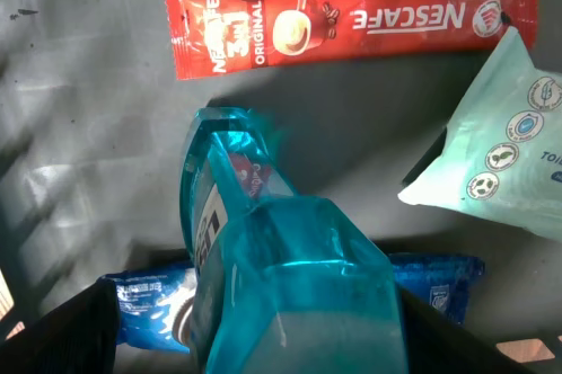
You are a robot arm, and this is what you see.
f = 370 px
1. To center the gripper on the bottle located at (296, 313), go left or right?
right
